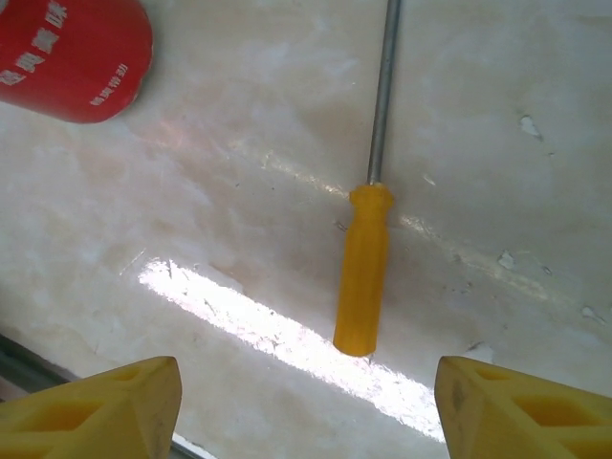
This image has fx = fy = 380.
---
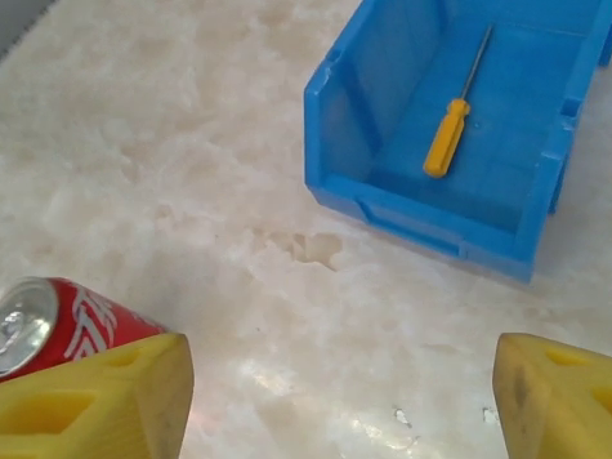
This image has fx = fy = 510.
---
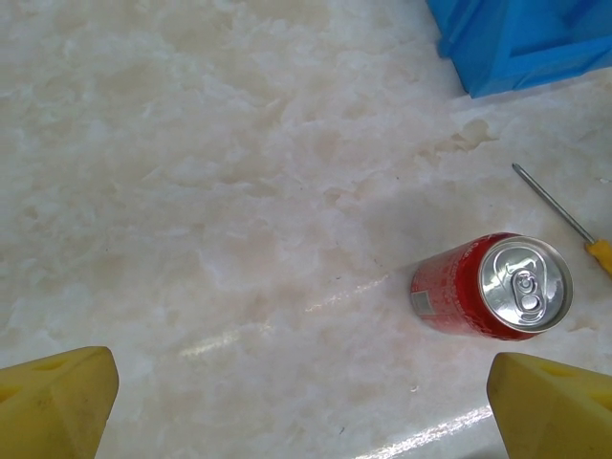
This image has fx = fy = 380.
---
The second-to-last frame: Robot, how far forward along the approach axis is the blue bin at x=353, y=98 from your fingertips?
Looks like 263 mm.
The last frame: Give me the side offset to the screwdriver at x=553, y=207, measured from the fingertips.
My estimate is 229 mm right.
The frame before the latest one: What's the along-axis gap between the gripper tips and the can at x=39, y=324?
137 mm or so.
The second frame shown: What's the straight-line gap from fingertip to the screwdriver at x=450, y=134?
It's 297 mm.
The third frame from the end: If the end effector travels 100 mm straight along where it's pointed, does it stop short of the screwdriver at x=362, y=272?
no
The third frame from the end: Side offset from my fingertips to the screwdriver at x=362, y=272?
Roughly 22 mm right.
